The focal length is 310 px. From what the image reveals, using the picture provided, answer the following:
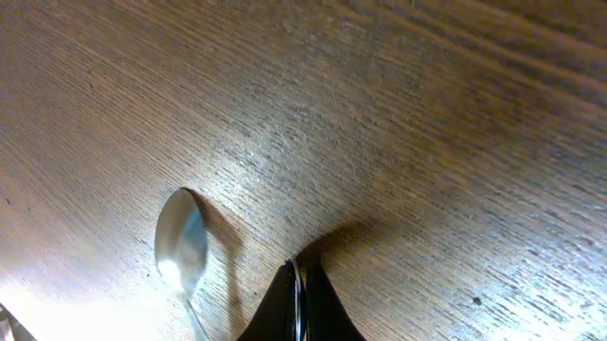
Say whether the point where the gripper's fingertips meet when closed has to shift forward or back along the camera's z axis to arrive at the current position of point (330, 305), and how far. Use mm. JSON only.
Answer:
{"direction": "back", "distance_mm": 29}

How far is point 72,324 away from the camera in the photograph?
29.9cm

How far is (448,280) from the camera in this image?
77 millimetres

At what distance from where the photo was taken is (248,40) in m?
0.077

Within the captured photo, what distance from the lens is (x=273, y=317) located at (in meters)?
0.062

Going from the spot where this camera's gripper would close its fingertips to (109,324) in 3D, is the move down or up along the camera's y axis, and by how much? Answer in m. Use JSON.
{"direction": "down", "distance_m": 0.086}

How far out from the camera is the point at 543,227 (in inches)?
2.43

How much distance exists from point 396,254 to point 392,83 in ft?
0.145

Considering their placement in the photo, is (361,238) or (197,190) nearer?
(361,238)

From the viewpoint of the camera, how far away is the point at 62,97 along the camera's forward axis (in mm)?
133

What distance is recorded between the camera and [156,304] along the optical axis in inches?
6.84

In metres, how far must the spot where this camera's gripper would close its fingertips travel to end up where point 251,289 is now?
0.035

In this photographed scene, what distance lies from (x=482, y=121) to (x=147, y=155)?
113 millimetres

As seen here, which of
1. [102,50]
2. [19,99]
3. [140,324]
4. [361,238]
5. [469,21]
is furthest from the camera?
[140,324]

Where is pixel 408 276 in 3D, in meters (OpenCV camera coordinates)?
(0.028, 0.028, 0.083)

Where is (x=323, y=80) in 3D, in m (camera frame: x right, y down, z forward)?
(0.004, -0.021, 0.072)

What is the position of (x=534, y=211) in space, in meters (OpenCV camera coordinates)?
(0.046, 0.008, 0.061)

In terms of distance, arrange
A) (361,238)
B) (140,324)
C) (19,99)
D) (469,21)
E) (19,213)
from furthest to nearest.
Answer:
(19,213) → (140,324) → (19,99) → (361,238) → (469,21)

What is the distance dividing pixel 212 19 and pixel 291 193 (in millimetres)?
52

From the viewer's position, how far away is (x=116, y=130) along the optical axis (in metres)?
0.123

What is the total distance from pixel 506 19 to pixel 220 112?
0.236 feet

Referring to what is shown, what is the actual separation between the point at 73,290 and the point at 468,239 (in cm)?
29.7

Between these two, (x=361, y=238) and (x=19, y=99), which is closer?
(x=361, y=238)

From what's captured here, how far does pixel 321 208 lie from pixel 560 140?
55mm

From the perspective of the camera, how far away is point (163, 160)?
0.115m

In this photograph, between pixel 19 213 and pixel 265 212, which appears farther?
pixel 19 213

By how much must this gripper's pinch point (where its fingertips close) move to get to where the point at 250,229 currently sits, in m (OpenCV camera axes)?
(-0.018, -0.014, 0.011)
